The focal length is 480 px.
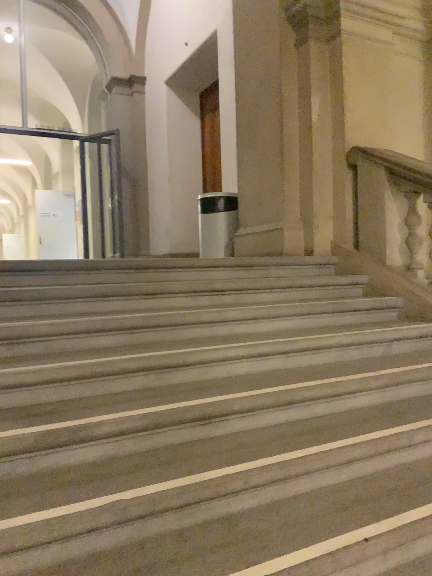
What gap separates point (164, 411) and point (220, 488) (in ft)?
1.29

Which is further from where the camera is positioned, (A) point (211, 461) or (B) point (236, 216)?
(B) point (236, 216)

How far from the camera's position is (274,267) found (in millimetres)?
3463

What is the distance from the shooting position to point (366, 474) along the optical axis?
1903mm

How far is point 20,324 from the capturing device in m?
2.25

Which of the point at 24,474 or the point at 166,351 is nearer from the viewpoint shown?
the point at 24,474

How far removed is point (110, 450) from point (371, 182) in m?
2.81

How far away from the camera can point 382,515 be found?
1.63 meters

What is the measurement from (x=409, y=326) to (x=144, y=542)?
7.33 ft

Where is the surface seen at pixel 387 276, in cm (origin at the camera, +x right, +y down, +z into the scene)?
(121, -3, 337)

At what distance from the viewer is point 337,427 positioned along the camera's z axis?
80.4 inches

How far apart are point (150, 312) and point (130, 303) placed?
14 cm

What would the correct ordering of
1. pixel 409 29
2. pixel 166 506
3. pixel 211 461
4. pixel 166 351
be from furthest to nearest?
pixel 409 29 → pixel 166 351 → pixel 211 461 → pixel 166 506

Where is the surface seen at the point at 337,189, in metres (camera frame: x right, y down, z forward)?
(0.98, -0.74, 3.84)

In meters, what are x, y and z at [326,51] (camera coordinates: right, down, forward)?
(0.89, -1.84, 3.84)

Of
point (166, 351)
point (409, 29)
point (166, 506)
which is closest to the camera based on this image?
point (166, 506)

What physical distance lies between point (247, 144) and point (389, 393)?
107 inches

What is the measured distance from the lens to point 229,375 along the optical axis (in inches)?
89.0

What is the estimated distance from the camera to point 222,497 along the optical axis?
1.67m

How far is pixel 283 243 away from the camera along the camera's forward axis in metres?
4.00

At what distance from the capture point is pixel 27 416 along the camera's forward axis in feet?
5.91

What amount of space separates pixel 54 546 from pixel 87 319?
1181 millimetres

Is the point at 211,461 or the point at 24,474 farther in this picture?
the point at 211,461
